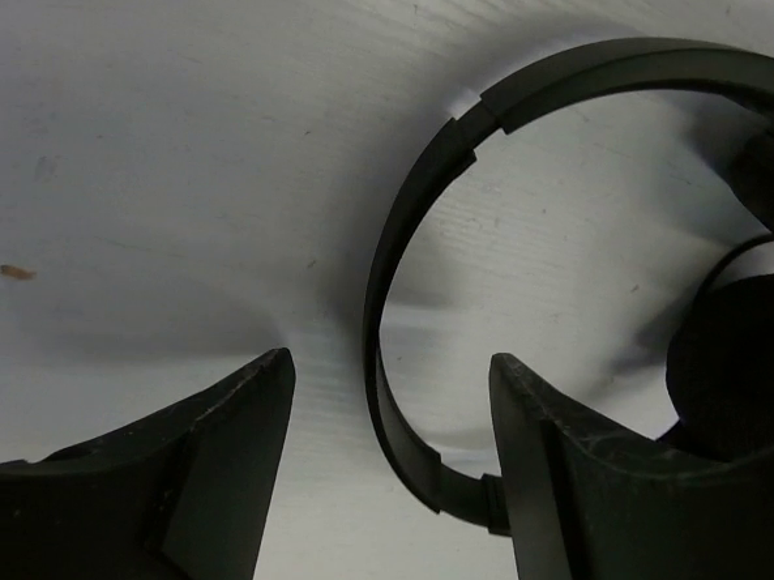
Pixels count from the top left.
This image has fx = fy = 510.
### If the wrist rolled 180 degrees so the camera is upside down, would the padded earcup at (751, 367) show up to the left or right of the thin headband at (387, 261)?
left

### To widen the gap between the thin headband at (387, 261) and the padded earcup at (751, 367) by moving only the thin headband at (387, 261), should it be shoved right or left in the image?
left

